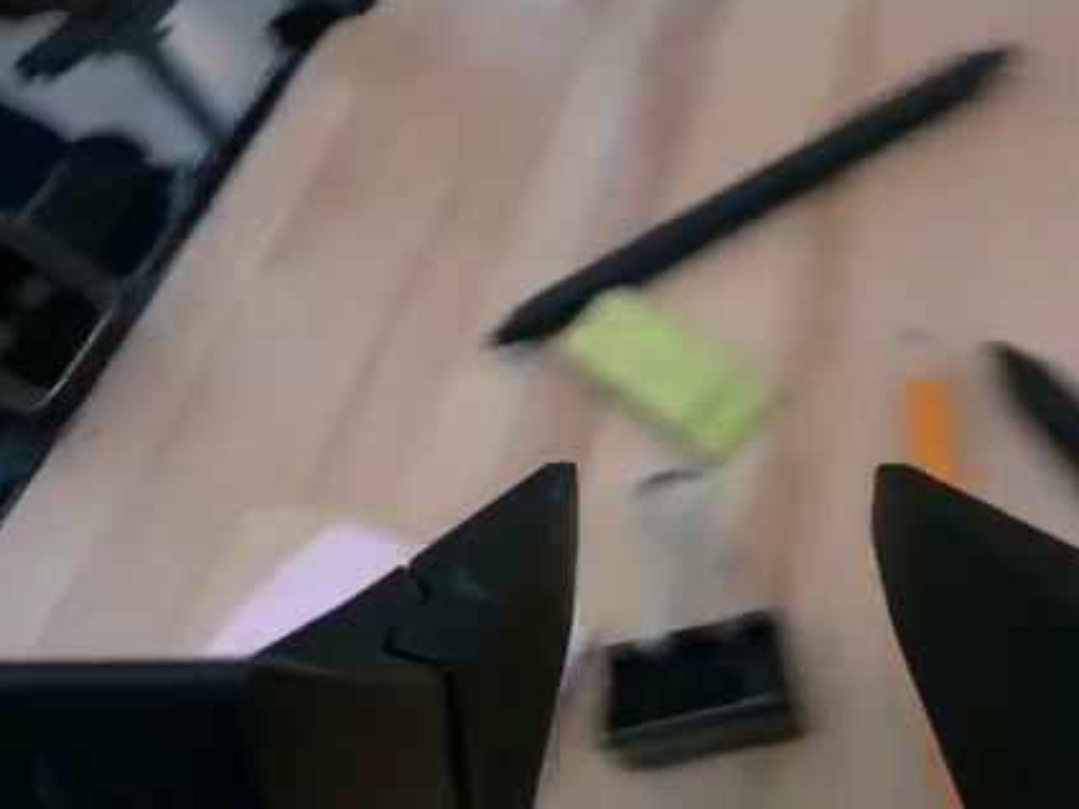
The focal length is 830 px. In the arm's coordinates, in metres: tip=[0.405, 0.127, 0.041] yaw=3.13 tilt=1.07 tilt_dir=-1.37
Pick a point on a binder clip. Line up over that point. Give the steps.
Binder clip: at (688, 675)
Spot straight below the gripper: (805, 622)
Offset right in the picture ≈ -0.020 m
Offset up in the picture ≈ -0.009 m
Picture right, in the arm's axes = (cos(yaw), sin(yaw)) = (cos(3.13), sin(3.13)) = (-1.000, 0.012)
Picture up, in the arm's axes = (-sin(yaw), cos(yaw)) = (-0.012, -1.000)
Move = offset right × picture right + offset up × picture up = -0.020 × (-1.000, 0.012) + (-0.009) × (-0.012, -1.000) = (0.020, 0.009) m
Goal = tip + move = (0.405, 0.127) + (0.020, 0.009) = (0.425, 0.136) m
Length of the move = √(0.020² + 0.009²) = 0.022 m
Already lined up (within 0.02 m)? 0.022 ≥ 0.02, so no
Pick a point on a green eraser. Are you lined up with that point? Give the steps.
Green eraser: at (662, 372)
Spot straight below the gripper: (805, 622)
Offset right in the picture ≈ -0.024 m
Offset up in the picture ≈ 0.057 m
Picture right, in the arm's axes = (cos(yaw), sin(yaw)) = (cos(3.13), sin(3.13)) = (-1.000, 0.012)
Picture up, in the arm's axes = (-sin(yaw), cos(yaw)) = (-0.012, -1.000)
Move = offset right × picture right + offset up × picture up = -0.024 × (-1.000, 0.012) + 0.057 × (-0.012, -1.000) = (0.023, -0.057) m
Goal = tip + move = (0.405, 0.127) + (0.023, -0.057) = (0.428, 0.070) m
Length of the move = √(0.023² + (-0.057)²) = 0.061 m
Lined up (within 0.02 m)? 0.061 ≥ 0.02, so no
